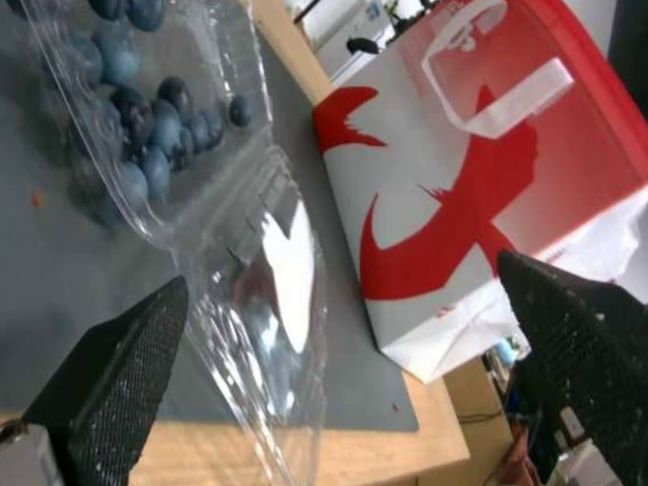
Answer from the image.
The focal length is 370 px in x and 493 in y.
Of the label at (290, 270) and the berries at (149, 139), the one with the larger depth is the label.
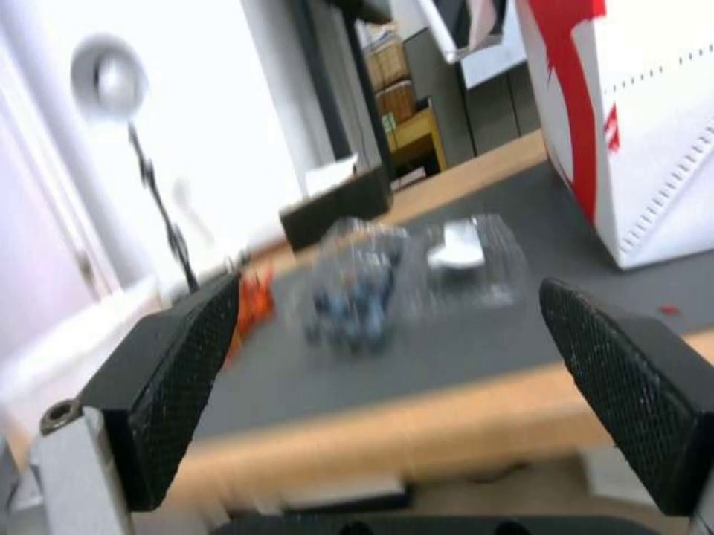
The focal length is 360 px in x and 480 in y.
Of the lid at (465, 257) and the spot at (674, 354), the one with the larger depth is the lid at (465, 257).
